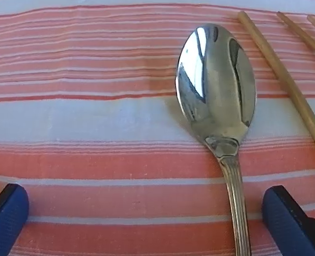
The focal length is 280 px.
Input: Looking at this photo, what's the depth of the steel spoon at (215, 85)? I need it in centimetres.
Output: 12.6
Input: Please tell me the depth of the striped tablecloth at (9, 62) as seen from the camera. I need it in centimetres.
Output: 15.0
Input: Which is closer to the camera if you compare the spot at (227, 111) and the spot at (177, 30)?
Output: spot at (227, 111)
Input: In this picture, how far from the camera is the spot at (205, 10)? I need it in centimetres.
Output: 18.1
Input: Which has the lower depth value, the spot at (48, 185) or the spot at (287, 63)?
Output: spot at (48, 185)
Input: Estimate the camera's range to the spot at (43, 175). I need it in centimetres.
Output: 11.6
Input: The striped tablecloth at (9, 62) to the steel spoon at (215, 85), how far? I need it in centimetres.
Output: 12.1
